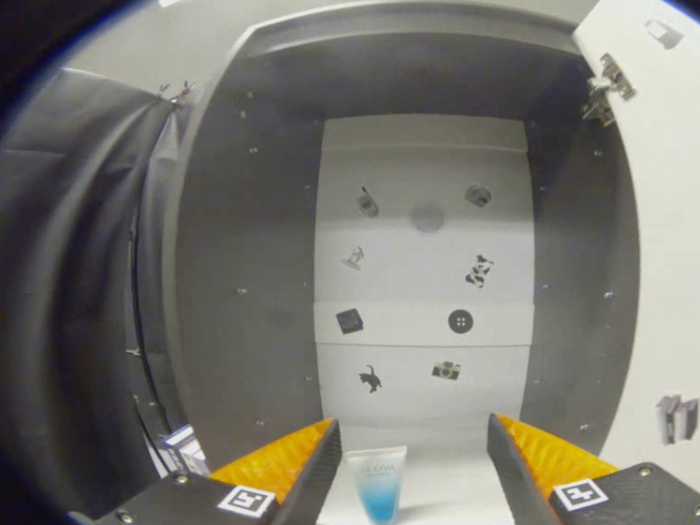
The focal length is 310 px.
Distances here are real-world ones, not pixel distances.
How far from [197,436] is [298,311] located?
0.255 metres

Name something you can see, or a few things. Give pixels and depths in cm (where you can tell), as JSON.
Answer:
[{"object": "dark cloth wall", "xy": [63, 291]}, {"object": "small box", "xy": [178, 443], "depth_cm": 41.6}, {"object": "cabinet", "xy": [240, 263], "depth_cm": 30.3}]

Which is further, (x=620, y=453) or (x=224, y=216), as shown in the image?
(x=224, y=216)

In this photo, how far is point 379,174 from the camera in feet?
1.637

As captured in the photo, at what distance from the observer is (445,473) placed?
27.3 cm

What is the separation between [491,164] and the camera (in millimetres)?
456

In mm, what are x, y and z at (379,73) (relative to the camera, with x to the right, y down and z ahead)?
(21, -304, 350)

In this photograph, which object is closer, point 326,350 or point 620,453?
point 620,453

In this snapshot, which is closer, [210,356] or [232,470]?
[232,470]

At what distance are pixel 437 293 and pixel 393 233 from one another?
12.8 cm

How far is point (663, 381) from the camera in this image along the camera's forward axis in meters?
0.111

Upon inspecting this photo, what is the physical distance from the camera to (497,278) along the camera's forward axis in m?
0.428

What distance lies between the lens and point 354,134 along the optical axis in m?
0.522

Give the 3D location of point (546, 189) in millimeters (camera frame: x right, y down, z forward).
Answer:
(274, -133, 367)

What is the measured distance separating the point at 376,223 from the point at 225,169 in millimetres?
273

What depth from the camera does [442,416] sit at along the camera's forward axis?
416 millimetres

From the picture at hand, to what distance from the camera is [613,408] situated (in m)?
0.161

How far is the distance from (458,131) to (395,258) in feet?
0.944
